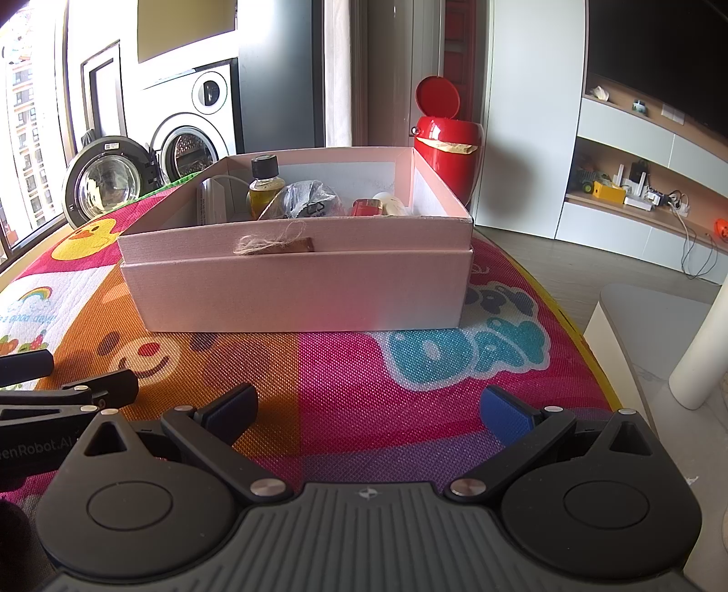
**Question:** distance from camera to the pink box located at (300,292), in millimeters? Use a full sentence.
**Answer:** In camera coordinates, the pink box located at (300,292) has a depth of 174 millimeters.

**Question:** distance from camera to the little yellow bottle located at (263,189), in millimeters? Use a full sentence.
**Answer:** In camera coordinates, the little yellow bottle located at (263,189) has a depth of 233 millimeters.

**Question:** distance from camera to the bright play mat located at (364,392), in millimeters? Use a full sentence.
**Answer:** In camera coordinates, the bright play mat located at (364,392) has a depth of 159 millimeters.

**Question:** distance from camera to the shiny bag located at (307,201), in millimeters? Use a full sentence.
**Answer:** In camera coordinates, the shiny bag located at (307,201) has a depth of 210 millimeters.

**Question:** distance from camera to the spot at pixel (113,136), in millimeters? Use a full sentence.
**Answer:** In camera coordinates, the spot at pixel (113,136) has a depth of 1069 millimeters.

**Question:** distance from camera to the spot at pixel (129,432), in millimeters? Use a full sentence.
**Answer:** In camera coordinates, the spot at pixel (129,432) has a depth of 63 millimeters.

